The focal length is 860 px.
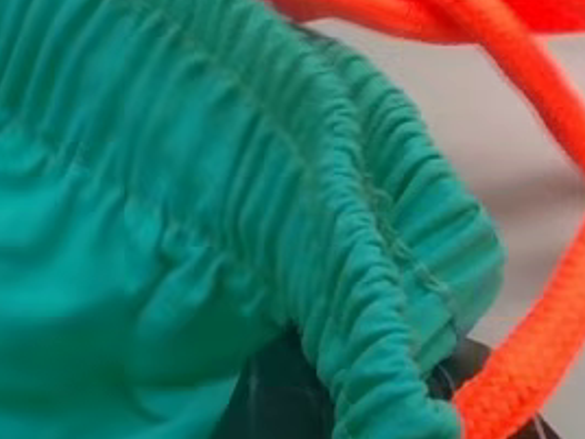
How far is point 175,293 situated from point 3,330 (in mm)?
19

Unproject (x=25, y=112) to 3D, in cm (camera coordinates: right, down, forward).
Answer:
(-2.8, -1.1, 9.1)

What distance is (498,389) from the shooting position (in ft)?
0.215

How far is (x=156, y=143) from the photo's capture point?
0.088 meters

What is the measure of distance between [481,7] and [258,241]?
3.1cm

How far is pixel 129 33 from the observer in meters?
0.084

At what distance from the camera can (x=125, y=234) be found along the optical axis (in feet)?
0.297

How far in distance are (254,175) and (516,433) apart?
0.110ft

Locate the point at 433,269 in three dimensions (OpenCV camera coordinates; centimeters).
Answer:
(1.3, 0.5, 7.8)

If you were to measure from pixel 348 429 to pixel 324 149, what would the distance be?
2.5 centimetres

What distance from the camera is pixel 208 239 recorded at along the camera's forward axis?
8.8 centimetres

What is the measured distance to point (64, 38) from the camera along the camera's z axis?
85 mm

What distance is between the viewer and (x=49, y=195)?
91 mm

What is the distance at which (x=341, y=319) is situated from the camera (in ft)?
0.233

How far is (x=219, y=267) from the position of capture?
87mm

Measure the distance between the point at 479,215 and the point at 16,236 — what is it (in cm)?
4.7

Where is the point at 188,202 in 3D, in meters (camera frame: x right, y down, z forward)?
(-0.011, -0.002, 0.088)
